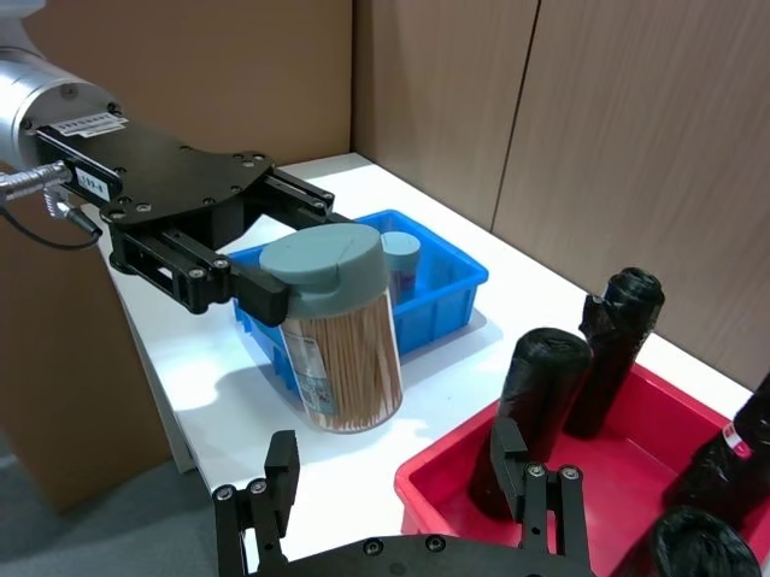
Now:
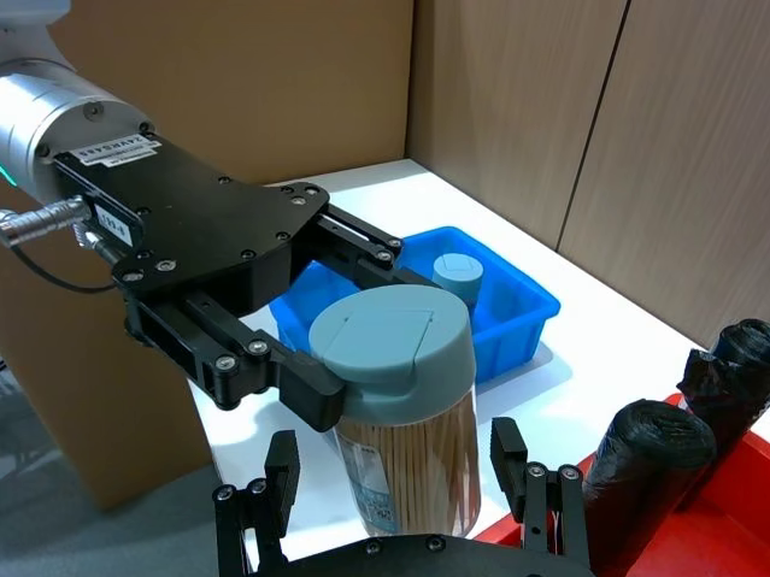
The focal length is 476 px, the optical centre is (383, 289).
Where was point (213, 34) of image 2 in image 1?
[160, 32]
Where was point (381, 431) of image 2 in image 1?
[317, 324]
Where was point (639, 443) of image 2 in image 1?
[535, 359]
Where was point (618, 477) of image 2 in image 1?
[523, 388]
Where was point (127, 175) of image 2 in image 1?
[102, 143]
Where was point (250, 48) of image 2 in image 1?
[196, 47]
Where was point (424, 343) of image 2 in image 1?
[345, 255]
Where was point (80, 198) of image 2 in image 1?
[62, 162]
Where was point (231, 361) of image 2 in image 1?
[201, 272]
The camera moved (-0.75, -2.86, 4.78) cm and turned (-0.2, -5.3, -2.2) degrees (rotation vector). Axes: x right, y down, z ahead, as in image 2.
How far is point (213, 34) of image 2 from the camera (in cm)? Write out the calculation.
Match in image 1: (160, 32)
Lens distortion: small
Without the rotation = (160, 32) rotated by (0.2, 5.3, 2.2) degrees = (221, 32)
Disparity in x = 221 − 213 = 8 px, too small to triangulate
Estimated depth ≈ 64.6 cm
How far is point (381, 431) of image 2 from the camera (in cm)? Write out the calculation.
Match in image 1: (317, 324)
Lens distortion: small
Without the rotation = (317, 324) rotated by (0.2, 5.3, 2.2) degrees = (360, 320)
Disparity in y = 320 − 431 = -111 px
Pixels from centre = 320 − 289 = 31 px
Depth = (focal length × move down − pixels from centre × move ahead) / disparity = (476 × (-2.86) − 31 × 4.78) / (-111) = (-1361.36 − 148.18) / (-111) = -1509.54 / (-111) = 13.6 cm
